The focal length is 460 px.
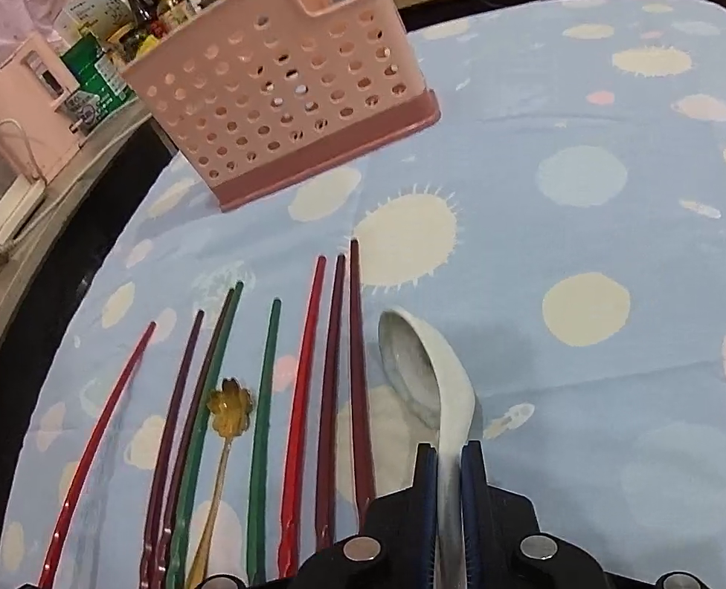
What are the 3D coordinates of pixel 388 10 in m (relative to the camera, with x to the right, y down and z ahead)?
(0.007, -0.180, 0.251)

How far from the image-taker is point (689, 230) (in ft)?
0.533

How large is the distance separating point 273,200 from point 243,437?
0.601ft

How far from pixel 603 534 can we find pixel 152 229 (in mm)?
442

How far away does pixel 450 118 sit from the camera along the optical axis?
300 millimetres

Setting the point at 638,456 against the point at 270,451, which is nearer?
the point at 638,456

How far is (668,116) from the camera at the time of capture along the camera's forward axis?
21.4cm

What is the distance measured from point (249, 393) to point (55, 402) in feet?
0.783

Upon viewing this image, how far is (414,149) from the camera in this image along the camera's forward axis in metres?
0.288

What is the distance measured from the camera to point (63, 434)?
288mm

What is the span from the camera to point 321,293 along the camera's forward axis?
0.241 meters

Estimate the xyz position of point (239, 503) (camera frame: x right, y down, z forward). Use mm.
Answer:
(-58, 89, 183)

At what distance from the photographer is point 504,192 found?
0.226m

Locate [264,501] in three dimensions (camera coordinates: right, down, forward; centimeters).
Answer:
(-4.4, 8.5, 17.7)

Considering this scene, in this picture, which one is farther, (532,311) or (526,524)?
(532,311)

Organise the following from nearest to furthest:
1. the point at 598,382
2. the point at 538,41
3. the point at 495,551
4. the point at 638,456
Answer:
1. the point at 495,551
2. the point at 638,456
3. the point at 598,382
4. the point at 538,41

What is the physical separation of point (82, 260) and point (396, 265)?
0.615 metres

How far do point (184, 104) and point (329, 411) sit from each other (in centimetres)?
24.0

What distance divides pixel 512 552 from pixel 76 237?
743mm

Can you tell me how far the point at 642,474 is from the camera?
0.118 meters

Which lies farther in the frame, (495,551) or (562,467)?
(562,467)

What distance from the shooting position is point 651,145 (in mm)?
204

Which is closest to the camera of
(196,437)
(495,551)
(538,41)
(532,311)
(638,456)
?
(495,551)
